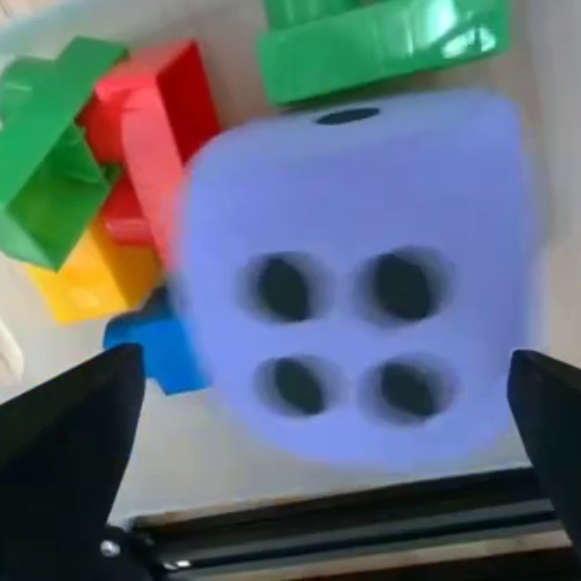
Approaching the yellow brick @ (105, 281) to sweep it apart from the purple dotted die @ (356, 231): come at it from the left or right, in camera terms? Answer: right
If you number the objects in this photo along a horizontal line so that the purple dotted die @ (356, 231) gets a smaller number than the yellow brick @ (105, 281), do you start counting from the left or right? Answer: right
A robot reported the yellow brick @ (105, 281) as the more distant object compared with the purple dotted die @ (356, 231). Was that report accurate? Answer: yes
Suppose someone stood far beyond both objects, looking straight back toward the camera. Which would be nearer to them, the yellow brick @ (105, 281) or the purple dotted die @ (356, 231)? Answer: the yellow brick
